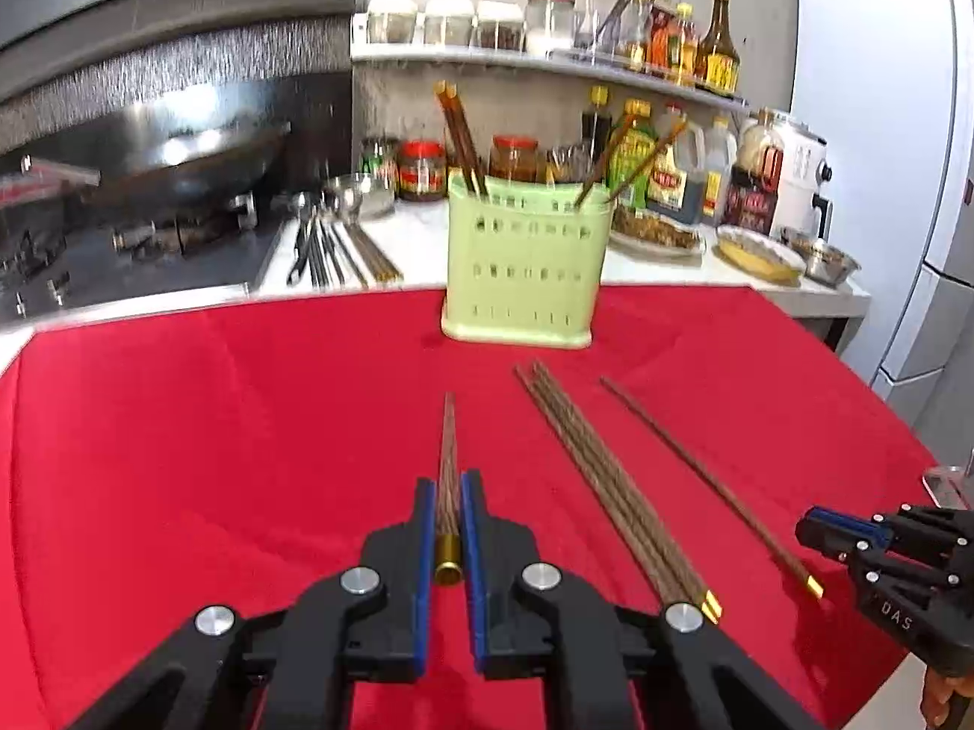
Operator: If this photo were rotated 360 degrees, which side would the red cloth at (146, 471) be on, left or right?
Robot: left
Operator: If you stood behind the camera looking the way it points, which hand would be on the side of the red cloth at (146, 471): left or right?
Robot: left
